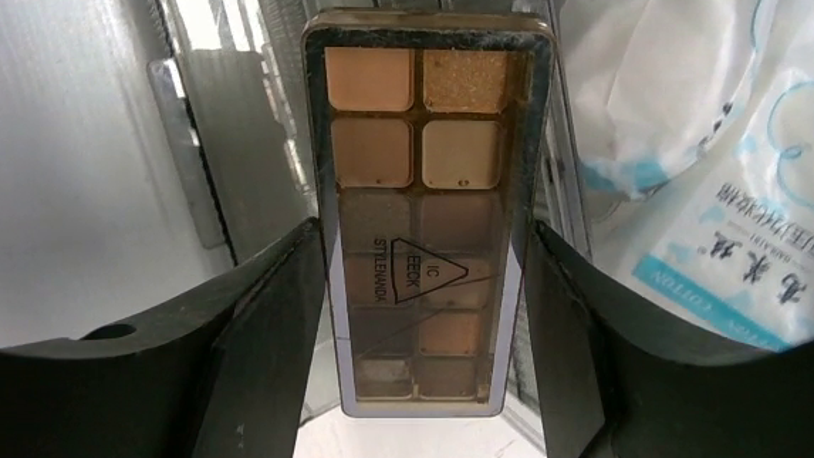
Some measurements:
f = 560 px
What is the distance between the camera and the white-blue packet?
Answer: 148 millimetres.
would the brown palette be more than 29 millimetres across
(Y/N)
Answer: Y.
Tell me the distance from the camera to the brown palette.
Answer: 135 millimetres.
